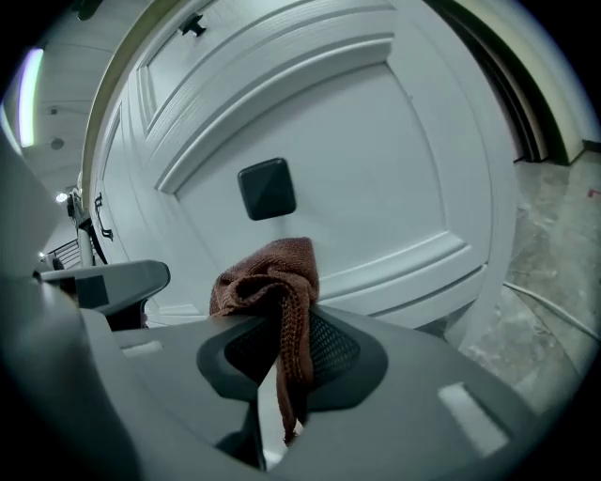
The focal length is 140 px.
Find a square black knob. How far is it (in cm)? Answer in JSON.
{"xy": [268, 188], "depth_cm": 7.4}
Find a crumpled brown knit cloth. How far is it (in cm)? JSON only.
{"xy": [271, 272], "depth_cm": 10.3}
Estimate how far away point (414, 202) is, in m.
0.076
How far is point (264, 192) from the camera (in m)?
0.075
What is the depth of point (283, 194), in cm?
7.4
